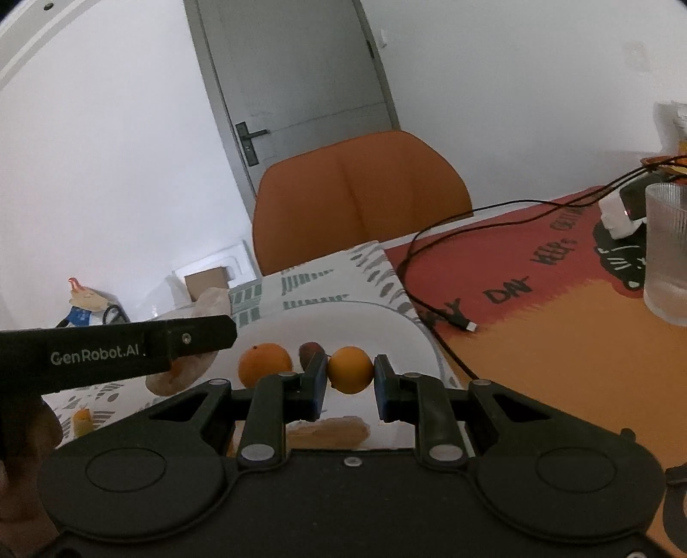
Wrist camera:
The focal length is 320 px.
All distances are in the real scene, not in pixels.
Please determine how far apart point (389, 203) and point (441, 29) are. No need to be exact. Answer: Roughly 70 cm.
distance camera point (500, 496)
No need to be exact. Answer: Roughly 4 cm.
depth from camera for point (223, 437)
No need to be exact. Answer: Roughly 7 cm.
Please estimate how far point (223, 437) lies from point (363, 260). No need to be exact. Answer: Roughly 34 cm.
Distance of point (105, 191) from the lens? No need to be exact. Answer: Roughly 134 cm.
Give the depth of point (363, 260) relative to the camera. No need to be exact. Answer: Roughly 40 cm.
